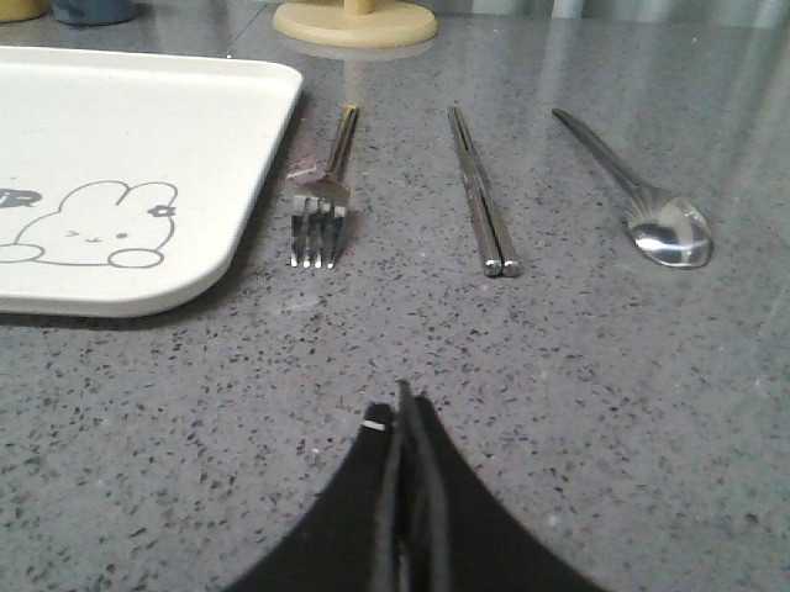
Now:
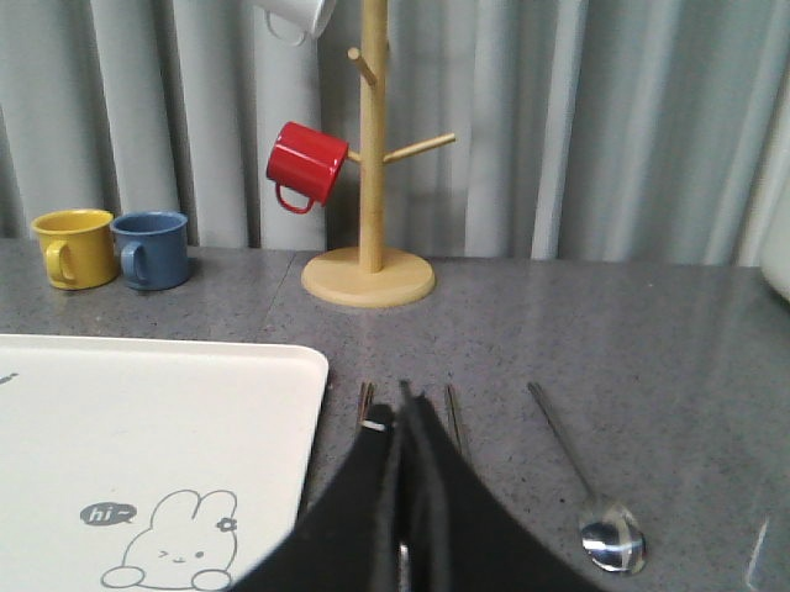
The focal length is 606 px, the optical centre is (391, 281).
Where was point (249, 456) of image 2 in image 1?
[197, 157]
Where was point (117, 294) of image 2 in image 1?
[45, 27]
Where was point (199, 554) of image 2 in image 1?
[121, 235]
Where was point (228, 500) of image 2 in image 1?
[166, 190]
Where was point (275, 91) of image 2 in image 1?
out of view
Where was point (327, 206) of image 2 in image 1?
out of view
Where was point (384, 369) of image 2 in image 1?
[374, 95]
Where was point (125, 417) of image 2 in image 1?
[38, 119]
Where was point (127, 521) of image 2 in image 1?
[28, 205]
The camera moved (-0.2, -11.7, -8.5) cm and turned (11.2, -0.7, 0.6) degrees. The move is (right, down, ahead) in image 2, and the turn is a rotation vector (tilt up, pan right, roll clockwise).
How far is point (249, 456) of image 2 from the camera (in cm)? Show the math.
In image 1: (197, 157)
Lens distortion: small
With the camera's turn undone = (197, 157) rotated by (-11.2, 0.7, -0.6) degrees = (208, 279)
Shift in y = 279 - 456 = -177 px
Pixels from centre = 279 - 281 = -2 px
Depth = (focal length * move down - pixels from centre * move ahead) / shift = (606 * (-11.7) - (-2) * (-8.5)) / (-177) = (-7090.2 - 17) / (-177) = -7107.2 / (-177) = 40.2 cm
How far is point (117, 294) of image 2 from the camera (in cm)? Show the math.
In image 1: (45, 27)
Lens distortion: small
With the camera's turn undone = (45, 27) rotated by (-11.2, 0.7, -0.6) degrees = (73, 162)
Shift in y = 162 - 294 = -132 px
Pixels from centre = 162 - 281 = -119 px
Depth = (focal length * move down - pixels from centre * move ahead) / shift = (606 * (-11.7) - (-119) * (-8.5)) / (-132) = (-7090.2 - 1011.5) / (-132) = -8101.7 / (-132) = 61.4 cm
